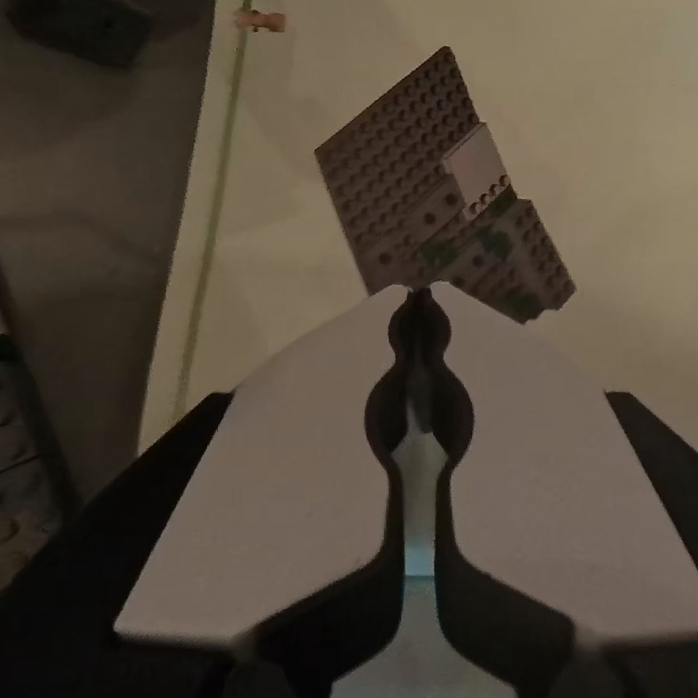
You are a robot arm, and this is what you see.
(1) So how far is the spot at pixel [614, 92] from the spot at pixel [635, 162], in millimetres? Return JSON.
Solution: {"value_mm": 23}
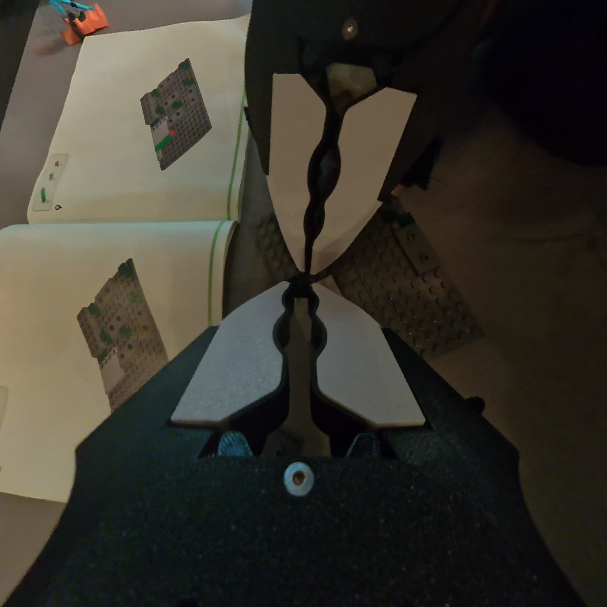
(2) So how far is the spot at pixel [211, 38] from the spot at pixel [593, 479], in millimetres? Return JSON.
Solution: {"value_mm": 412}
